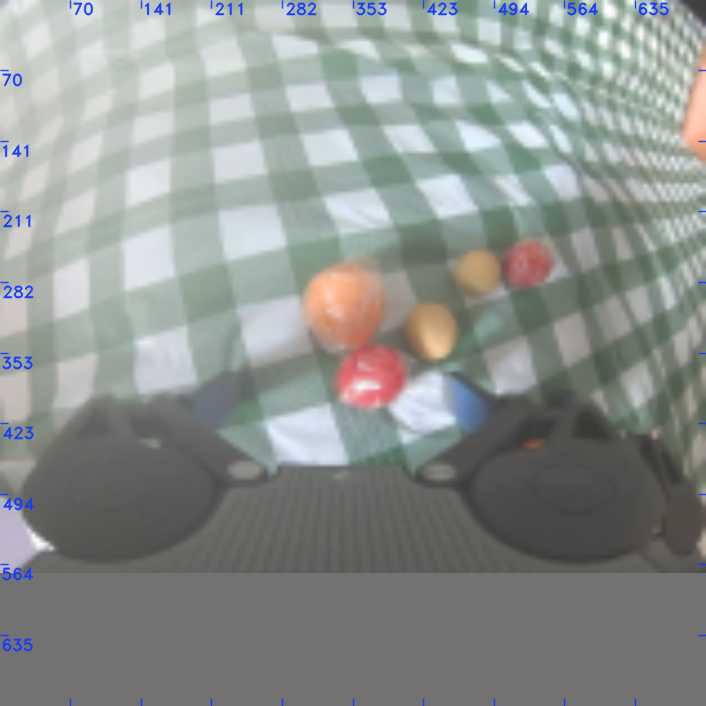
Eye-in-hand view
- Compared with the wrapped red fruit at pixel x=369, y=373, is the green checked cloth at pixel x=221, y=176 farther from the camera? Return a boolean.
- true
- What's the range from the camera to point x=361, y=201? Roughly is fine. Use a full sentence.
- Along the camera's viewing axis, point x=361, y=201 is 19 centimeters out.
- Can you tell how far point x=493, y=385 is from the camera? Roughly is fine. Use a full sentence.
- The camera is separated from point x=493, y=385 by 16 centimeters.
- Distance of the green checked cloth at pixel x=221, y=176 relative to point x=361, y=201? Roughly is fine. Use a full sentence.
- The estimated distance from the green checked cloth at pixel x=221, y=176 to point x=361, y=201 is 9 centimeters.
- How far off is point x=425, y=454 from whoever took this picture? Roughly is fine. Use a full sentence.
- Relative to the camera, point x=425, y=454 sits at a depth of 14 centimeters.
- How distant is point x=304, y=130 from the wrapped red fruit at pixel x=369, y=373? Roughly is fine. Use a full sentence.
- Point x=304, y=130 lies at a distance from the wrapped red fruit at pixel x=369, y=373 of about 17 centimeters.
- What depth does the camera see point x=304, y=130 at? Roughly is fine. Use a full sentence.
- Point x=304, y=130 is at a depth of 20 centimeters.
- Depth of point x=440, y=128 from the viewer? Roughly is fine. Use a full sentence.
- From where the picture was taken, point x=440, y=128 is about 22 centimeters away.
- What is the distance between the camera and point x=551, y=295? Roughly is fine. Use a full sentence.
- Along the camera's viewing axis, point x=551, y=295 is 19 centimeters out.
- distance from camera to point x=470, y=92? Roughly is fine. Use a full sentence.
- The distance between the lens and point x=470, y=92 is 24 centimeters.
